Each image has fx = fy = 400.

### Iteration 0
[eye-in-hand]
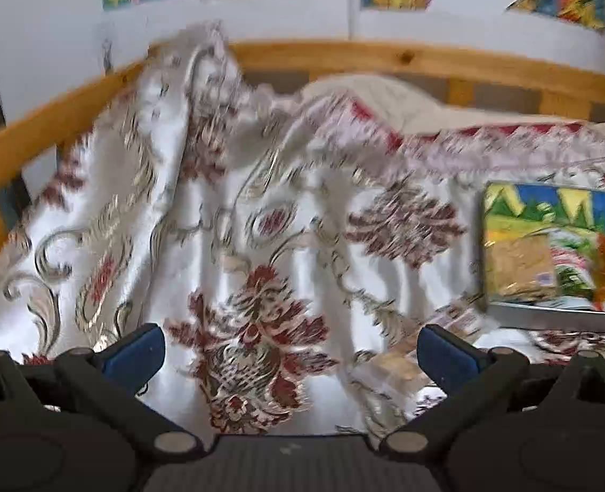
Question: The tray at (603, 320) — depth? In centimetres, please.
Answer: Around 32.1 cm.

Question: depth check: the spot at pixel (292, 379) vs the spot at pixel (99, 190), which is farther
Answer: The spot at pixel (99, 190) is the farther one.

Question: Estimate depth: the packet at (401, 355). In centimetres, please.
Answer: Around 31.7 cm.

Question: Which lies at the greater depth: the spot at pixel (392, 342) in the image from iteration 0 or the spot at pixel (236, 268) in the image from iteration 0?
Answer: Farther: the spot at pixel (236, 268) in the image from iteration 0

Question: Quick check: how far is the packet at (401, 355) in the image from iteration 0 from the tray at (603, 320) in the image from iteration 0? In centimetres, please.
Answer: roughly 23.3 cm


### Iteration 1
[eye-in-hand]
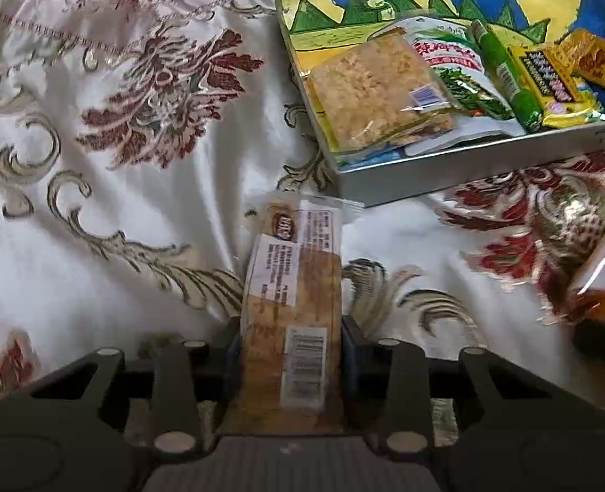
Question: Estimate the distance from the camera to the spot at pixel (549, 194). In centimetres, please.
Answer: 19.9 cm, roughly.

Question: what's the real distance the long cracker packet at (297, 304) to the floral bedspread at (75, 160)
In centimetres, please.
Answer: My estimate is 21.4 cm.

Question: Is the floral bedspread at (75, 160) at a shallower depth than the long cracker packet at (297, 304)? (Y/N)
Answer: N

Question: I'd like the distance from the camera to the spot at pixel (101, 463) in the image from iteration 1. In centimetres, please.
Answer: It's about 5.0 cm away.

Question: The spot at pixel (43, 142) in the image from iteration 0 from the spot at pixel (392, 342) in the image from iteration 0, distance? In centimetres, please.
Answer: Just about 46.6 cm.

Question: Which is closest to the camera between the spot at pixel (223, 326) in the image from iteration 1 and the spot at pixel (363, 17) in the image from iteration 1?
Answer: Should be the spot at pixel (223, 326) in the image from iteration 1.

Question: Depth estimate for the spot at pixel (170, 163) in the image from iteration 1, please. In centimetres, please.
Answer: 23.6 cm, roughly.

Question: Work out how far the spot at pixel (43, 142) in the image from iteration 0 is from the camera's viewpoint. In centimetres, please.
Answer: It's about 40.7 cm away.

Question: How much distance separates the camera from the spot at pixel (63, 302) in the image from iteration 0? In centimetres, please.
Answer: 28.3 cm or so.

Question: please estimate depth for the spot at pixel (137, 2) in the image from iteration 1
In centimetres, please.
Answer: Roughly 34.7 cm.

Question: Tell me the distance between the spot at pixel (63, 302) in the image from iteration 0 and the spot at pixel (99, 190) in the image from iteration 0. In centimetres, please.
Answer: They're about 14.3 cm apart.

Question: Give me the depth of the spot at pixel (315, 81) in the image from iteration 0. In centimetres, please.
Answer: 65.1 cm, roughly.

